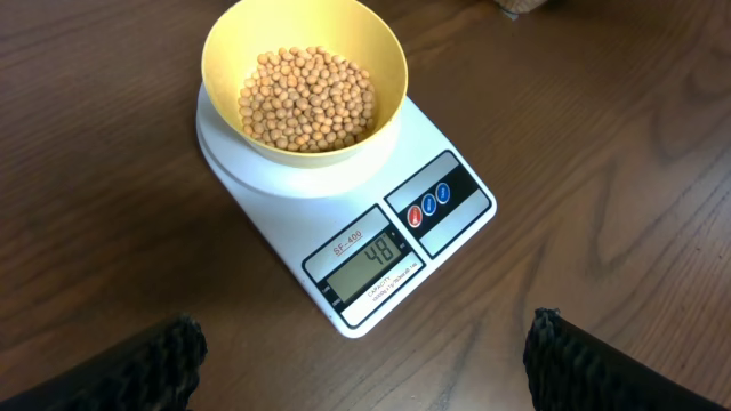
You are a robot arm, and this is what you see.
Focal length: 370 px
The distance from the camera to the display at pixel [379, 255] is 25.4cm.
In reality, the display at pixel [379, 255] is 1.9cm wide.
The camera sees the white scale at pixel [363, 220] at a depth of 25.7cm.
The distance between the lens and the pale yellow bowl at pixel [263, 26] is 24.3cm.
